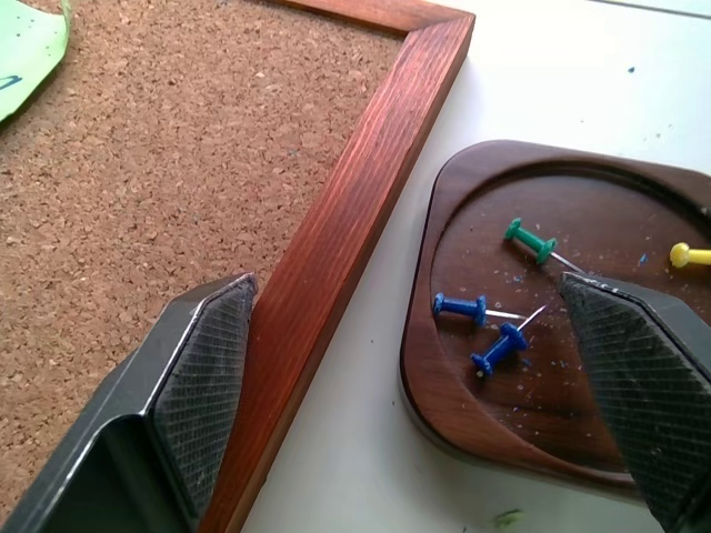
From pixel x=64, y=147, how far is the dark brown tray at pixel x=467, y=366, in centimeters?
13.5 centimeters
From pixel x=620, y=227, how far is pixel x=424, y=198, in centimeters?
5.5 centimeters
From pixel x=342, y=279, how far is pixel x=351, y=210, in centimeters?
2.0 centimeters
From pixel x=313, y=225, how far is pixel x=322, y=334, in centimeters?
2.9 centimeters
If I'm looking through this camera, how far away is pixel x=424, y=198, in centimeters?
13.7 centimeters
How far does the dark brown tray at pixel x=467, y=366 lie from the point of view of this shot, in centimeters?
10.2 centimeters
